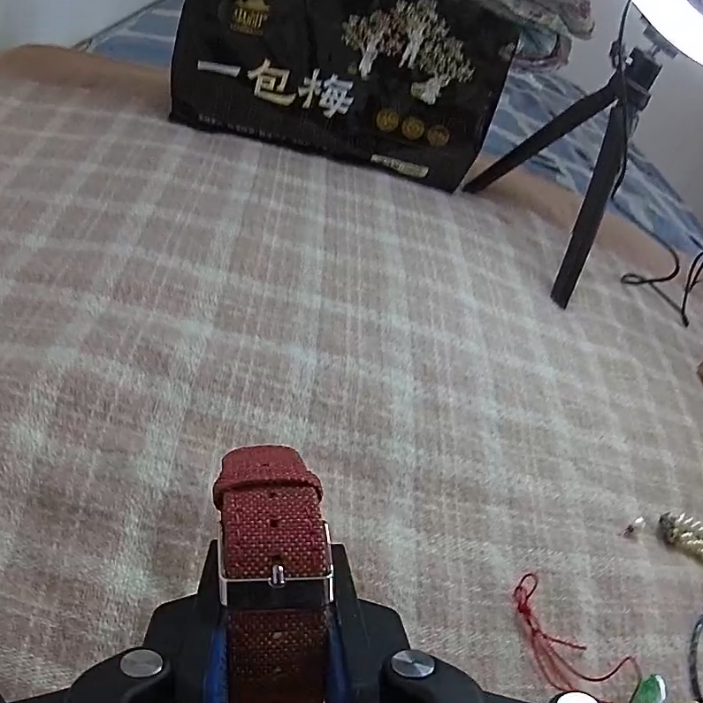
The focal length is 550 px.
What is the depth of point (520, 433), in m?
0.251
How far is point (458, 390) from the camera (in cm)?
25.6
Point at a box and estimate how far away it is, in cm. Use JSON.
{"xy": [317, 56], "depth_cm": 31.2}
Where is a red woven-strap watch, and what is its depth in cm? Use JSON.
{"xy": [272, 551], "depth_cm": 9.3}
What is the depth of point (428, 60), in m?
0.311
